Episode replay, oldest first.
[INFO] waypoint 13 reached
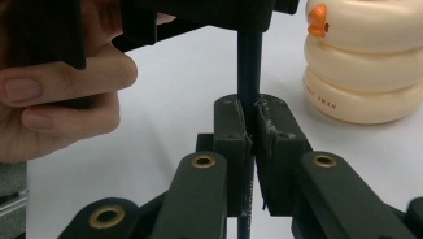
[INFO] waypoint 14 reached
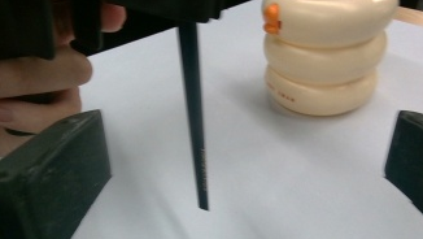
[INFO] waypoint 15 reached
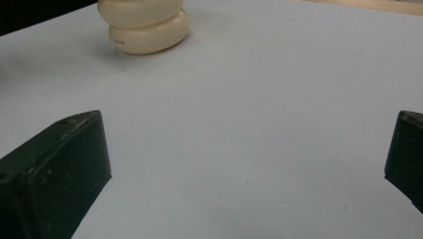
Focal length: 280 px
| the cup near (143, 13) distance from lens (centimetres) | 31.7 |
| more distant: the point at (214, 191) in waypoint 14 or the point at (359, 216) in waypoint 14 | point at (214, 191) in waypoint 14 |
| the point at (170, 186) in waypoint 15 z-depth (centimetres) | 18.5 |
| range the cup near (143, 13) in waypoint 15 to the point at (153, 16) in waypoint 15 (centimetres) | 1.2 |
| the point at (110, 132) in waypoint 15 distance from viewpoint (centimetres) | 24.4 |
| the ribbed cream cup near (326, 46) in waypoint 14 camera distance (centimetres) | 20.0 |
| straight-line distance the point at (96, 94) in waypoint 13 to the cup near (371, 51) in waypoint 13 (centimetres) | 17.6 |
